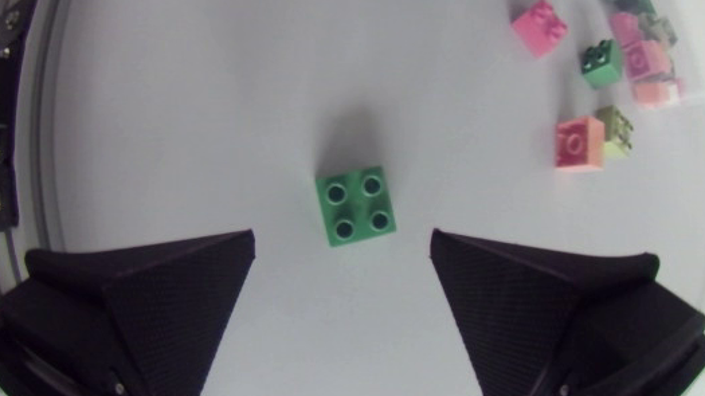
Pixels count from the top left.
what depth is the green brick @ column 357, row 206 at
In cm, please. 13.5 centimeters.
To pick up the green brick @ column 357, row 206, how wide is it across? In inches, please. 1.2 inches.
